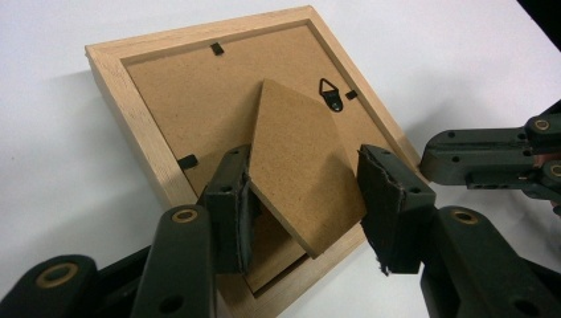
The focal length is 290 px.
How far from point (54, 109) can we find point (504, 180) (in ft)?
0.654

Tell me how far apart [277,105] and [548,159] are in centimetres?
11.4

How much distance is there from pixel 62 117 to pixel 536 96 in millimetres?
401

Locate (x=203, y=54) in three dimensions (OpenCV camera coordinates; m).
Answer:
(-0.035, -0.047, 0.129)

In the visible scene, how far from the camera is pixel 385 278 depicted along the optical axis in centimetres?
15.2

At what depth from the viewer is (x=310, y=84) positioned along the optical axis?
0.147 m

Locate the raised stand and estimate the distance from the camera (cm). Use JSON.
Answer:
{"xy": [301, 172], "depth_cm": 8.2}

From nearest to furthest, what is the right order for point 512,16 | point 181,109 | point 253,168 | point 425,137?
point 253,168 → point 181,109 → point 425,137 → point 512,16

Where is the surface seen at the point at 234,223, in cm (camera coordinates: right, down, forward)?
(-1.0, 1.4, 6.5)

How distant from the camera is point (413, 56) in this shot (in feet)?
0.782

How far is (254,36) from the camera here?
0.145m

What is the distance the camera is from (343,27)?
21.8cm

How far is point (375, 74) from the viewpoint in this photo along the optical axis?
0.694 feet

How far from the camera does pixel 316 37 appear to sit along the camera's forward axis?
0.161m

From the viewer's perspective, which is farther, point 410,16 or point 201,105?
point 410,16

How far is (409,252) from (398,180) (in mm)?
17

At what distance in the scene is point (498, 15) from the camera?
0.335 metres

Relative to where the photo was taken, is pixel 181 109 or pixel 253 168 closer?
pixel 253 168
